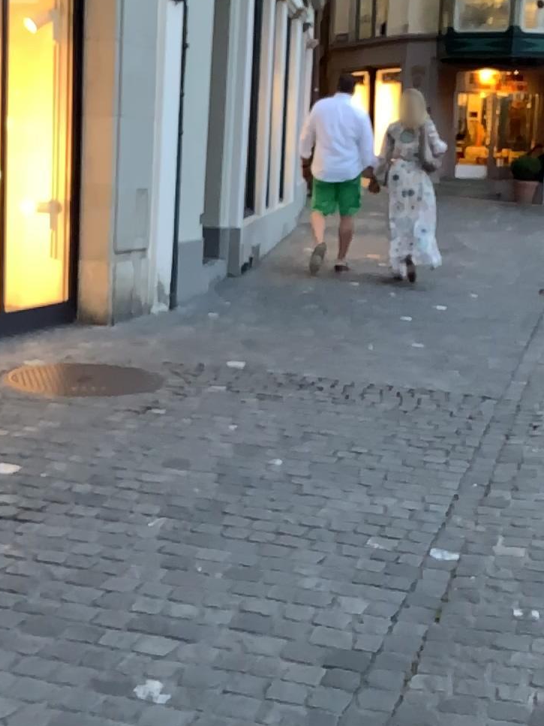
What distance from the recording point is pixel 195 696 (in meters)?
2.78

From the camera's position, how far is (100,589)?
3351 millimetres

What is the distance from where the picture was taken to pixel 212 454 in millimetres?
4693

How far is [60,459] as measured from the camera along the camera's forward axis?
449 cm

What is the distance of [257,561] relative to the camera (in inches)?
142

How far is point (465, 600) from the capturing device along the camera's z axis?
3372mm

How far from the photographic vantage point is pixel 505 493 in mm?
4362

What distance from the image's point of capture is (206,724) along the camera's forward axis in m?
2.66

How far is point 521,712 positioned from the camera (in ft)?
8.94
